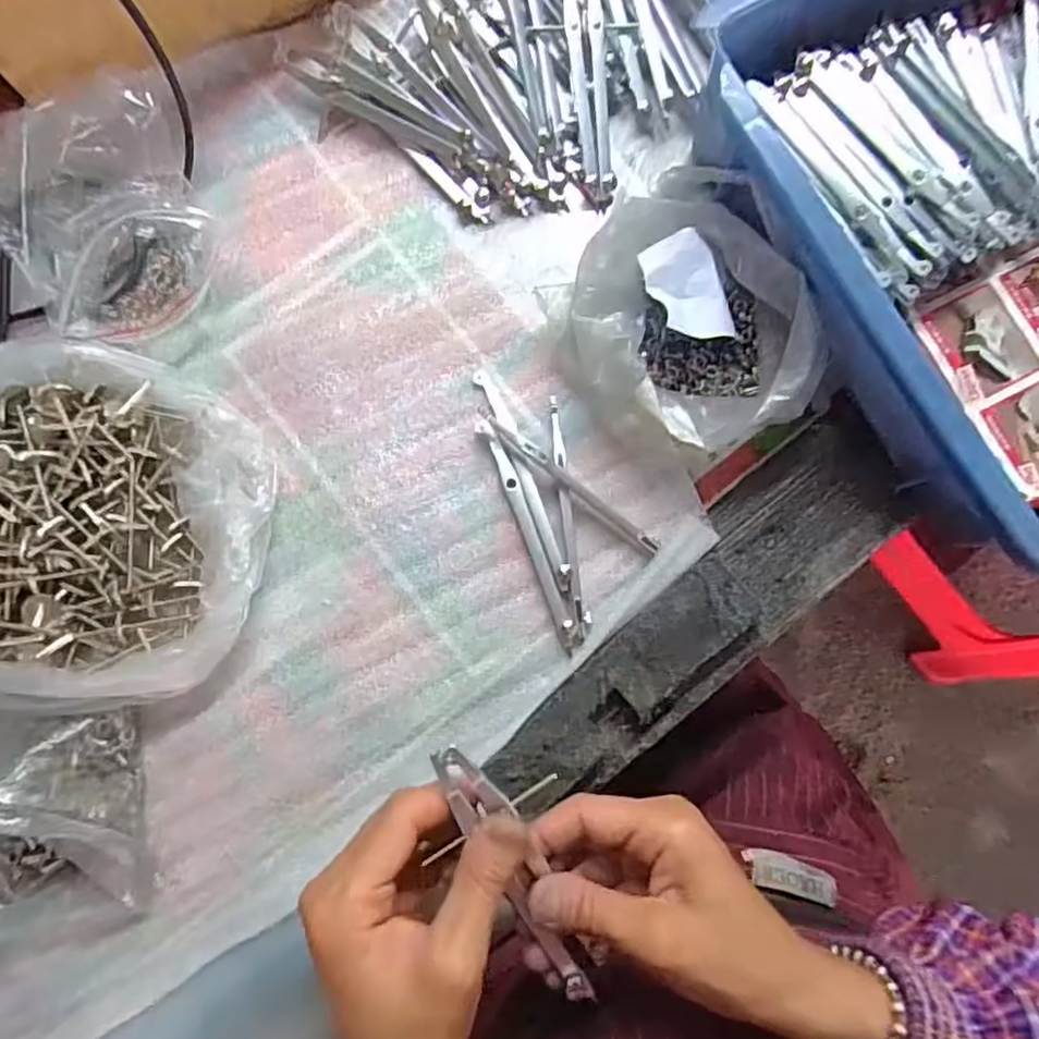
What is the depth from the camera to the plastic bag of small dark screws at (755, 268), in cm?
34.7
